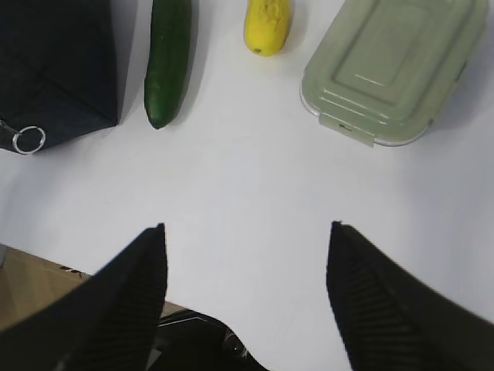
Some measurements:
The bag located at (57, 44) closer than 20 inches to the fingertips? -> Yes.
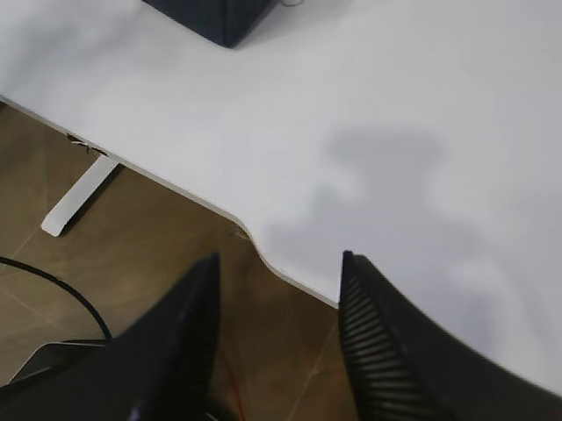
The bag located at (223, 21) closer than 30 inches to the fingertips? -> Yes.
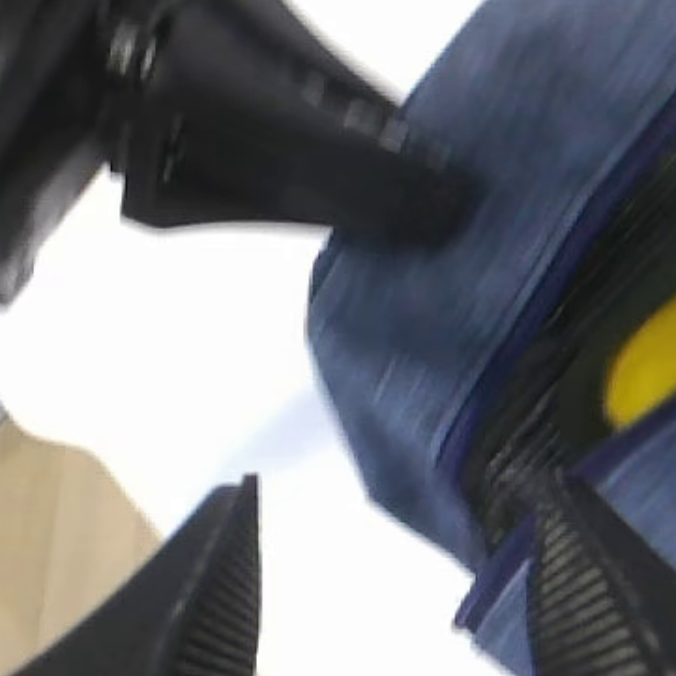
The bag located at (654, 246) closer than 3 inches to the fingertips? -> No.
